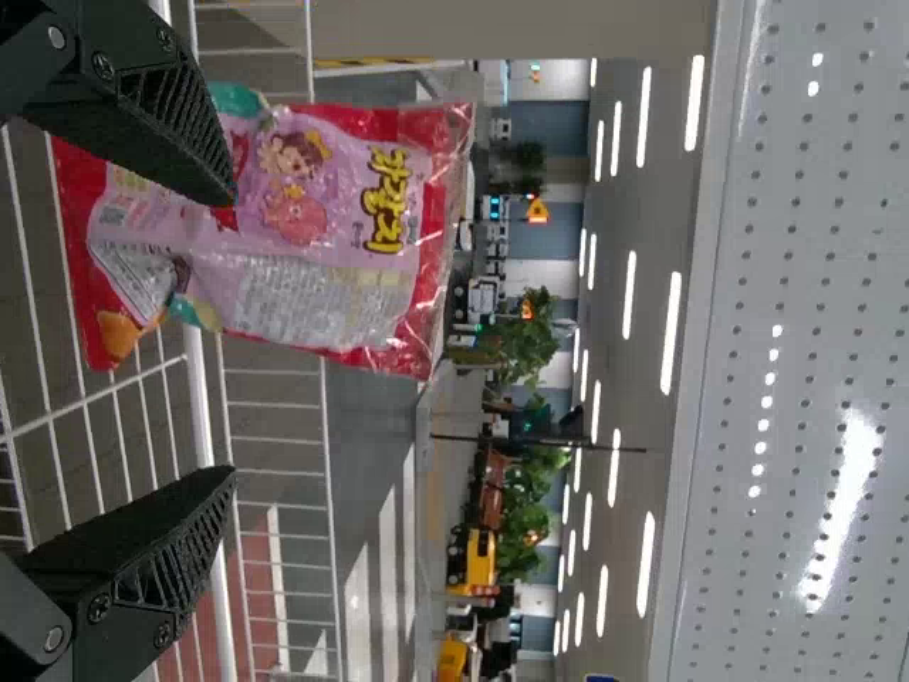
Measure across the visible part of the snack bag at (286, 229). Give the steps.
Actual size ~ 20.6 cm
Opposite edges: (65, 224), (450, 234)
Size in pixels = sqrt((450 - 65)**2 + (234 - 224)**2) = 385 px
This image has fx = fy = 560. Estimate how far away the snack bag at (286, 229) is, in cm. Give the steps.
Distance = focal length * actual size / size in pixels = 560 * 20.6 / 385 = 30.0 cm
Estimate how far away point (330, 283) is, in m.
0.313
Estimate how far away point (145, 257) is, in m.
0.285
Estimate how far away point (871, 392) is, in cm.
35.8
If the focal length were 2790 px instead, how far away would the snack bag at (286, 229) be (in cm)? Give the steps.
Distance = focal length * actual size / size in pixels = 2790 * 20.6 / 385 = 149.3 cm
